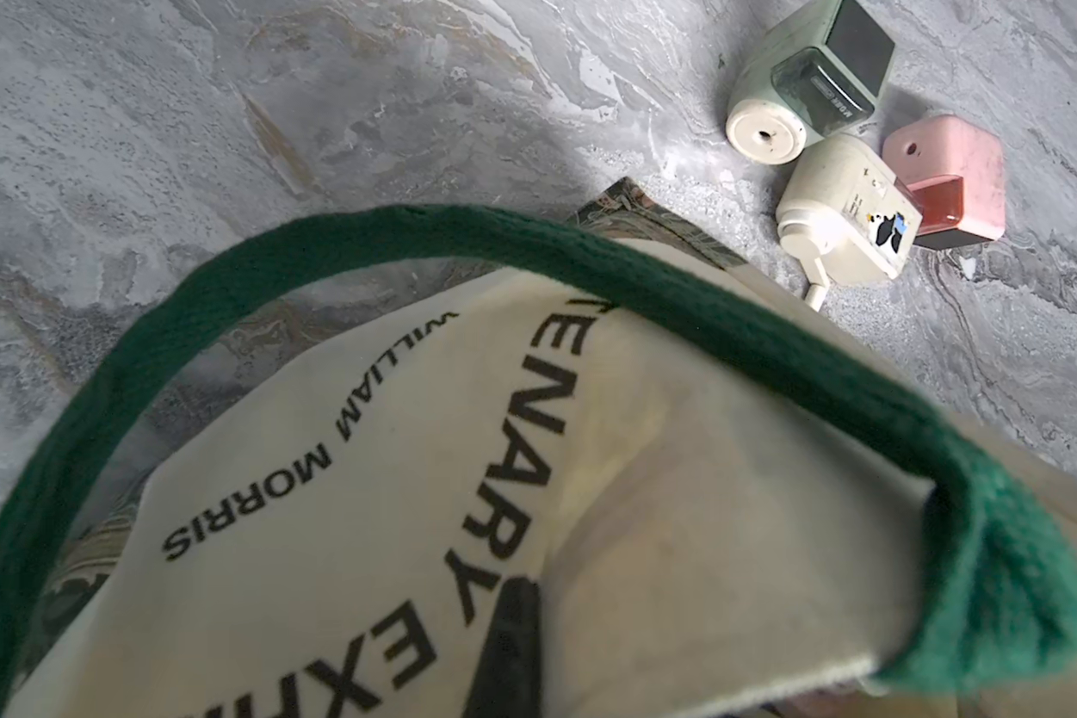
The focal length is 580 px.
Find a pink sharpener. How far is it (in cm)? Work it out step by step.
Pixel: (939, 153)
Endpoints: (936, 116), (956, 245)
Apparent size = √((956 - 936)² + (245 - 116)²) = 131 px
True size ≈ 8.6 cm
Depth = focal length · true size / apparent size = 580 · 8.6 / 131 = 38.1 cm
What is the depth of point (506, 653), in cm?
7.5
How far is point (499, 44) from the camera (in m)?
0.322
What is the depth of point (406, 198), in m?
0.292
